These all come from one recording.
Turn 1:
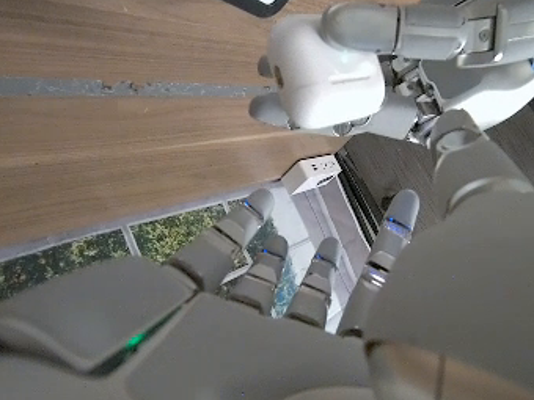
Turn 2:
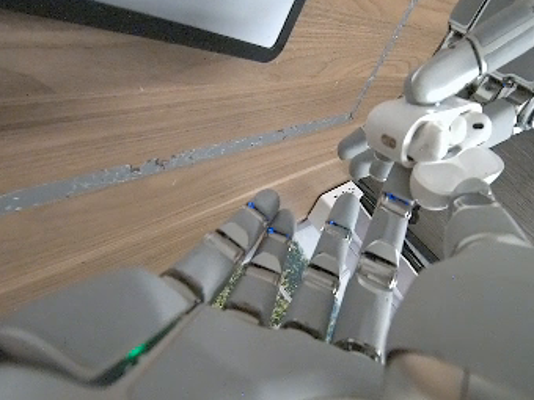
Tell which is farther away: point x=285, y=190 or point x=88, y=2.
Point x=285, y=190.
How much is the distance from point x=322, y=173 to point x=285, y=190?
About 108 millimeters.
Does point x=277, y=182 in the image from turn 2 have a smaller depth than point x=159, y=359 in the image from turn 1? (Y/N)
N.
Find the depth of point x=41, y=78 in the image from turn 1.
About 305 millimeters.
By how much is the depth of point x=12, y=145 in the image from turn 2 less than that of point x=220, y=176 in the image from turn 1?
374 millimeters.
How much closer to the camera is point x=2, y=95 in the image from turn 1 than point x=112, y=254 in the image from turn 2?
90 millimeters.
